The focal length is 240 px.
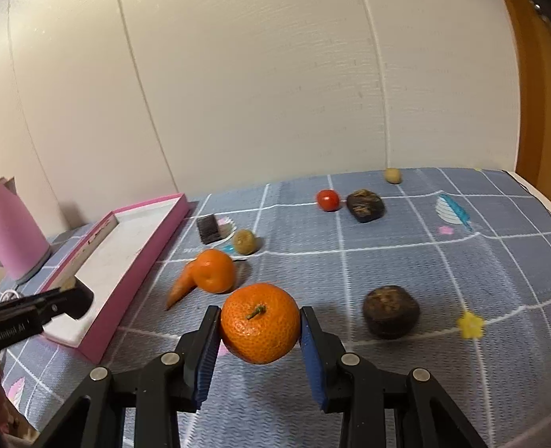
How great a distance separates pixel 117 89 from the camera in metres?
0.331

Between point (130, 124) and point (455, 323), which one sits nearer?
point (455, 323)

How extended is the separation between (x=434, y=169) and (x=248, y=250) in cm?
35.7

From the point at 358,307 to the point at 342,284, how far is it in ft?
0.092

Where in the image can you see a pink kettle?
[9, 237]

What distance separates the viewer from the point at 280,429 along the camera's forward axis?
109 millimetres

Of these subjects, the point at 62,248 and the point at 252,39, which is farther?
the point at 62,248

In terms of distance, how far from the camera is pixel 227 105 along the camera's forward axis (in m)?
0.356

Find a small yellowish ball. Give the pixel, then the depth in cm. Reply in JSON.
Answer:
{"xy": [244, 242], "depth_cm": 25.1}

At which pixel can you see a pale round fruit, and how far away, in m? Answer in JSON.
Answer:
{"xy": [393, 175], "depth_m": 0.332}

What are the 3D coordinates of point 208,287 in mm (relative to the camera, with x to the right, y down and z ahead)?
(-60, 56, 207)

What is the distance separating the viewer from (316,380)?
7.0cm

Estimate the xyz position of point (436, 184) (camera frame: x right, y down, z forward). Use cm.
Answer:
(25.3, -6.8, 31.9)

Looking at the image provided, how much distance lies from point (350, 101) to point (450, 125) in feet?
0.644

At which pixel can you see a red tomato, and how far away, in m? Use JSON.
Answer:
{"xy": [328, 200], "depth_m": 0.295}

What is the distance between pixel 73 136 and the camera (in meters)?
0.374

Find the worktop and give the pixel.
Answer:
(459, 387)

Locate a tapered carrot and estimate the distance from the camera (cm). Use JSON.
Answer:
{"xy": [181, 289], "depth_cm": 22.0}

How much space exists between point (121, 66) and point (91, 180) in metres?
0.268

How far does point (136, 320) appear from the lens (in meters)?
0.203

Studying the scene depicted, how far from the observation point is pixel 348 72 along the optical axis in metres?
0.314

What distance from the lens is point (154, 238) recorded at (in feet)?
0.937

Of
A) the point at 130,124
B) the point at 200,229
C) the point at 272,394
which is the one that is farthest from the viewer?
the point at 130,124
